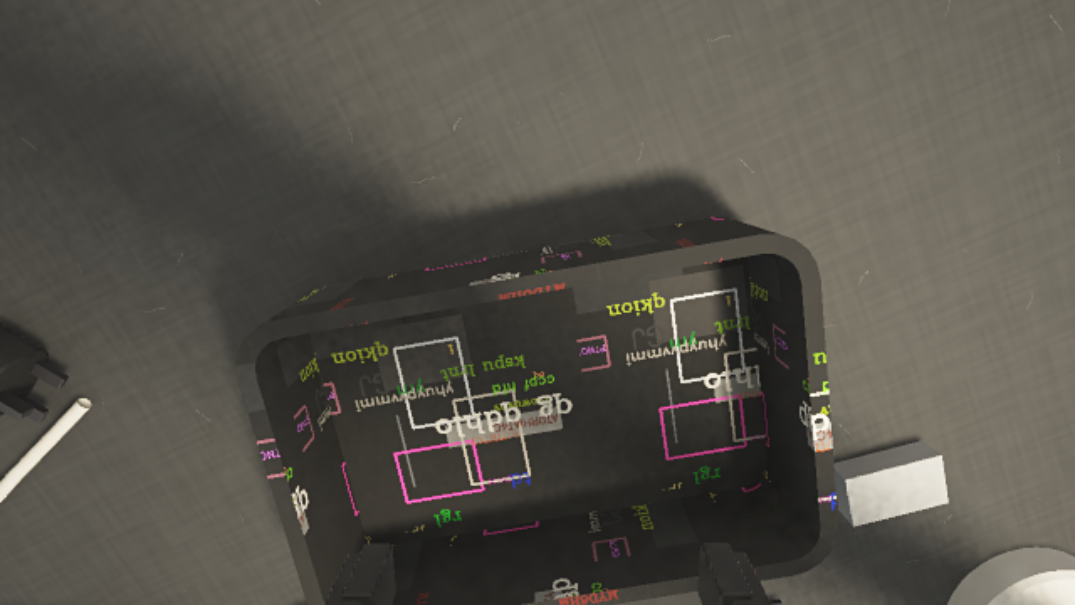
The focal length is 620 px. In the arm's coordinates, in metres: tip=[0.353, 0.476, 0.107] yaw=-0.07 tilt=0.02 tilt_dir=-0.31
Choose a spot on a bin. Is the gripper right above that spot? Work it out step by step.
Bin: at (555, 419)
Going straight down, the gripper lands at: (536, 338)
Error right in the image ~ 0.009 m
Error up in the image ~ -0.044 m
Image right, in the arm's axes = (cos(yaw), sin(yaw)) = (cos(-0.07), sin(-0.07)) = (0.998, -0.070)
Image up, in the arm's axes = (-sin(yaw), cos(yaw)) = (0.070, 0.998)
Move = error right * image right + error up * image up = 0.009 * (0.998, -0.070) + (-0.044) * (0.070, 0.998) = (0.006, -0.045) m
New position = tip + move = (0.353, 0.476) + (0.006, -0.045) = (0.359, 0.431) m
Length of the move = sqrt(0.006**2 + (-0.045)**2) = 0.045 m
Lined up (within 0.02 m)? 0.045 >= 0.02, so no
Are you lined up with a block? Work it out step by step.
Block: at (891, 483)
Going straight down, the gripper lands at: (536, 338)
Error right in the image ~ 0.181 m
Error up in the image ~ -0.076 m
Image right, in the arm's axes = (cos(yaw), sin(yaw)) = (cos(-0.07), sin(-0.07)) = (0.998, -0.070)
Image up, in the arm's axes = (-sin(yaw), cos(yaw)) = (0.070, 0.998)
Move = error right * image right + error up * image up = 0.181 * (0.998, -0.070) + (-0.076) * (0.070, 0.998) = (0.175, -0.089) m
New position = tip + move = (0.353, 0.476) + (0.175, -0.089) = (0.528, 0.387) m
Length of the move = sqrt(0.175**2 + (-0.089)**2) = 0.196 m
Lined up (within 0.02 m)? 0.196 >= 0.02, so no
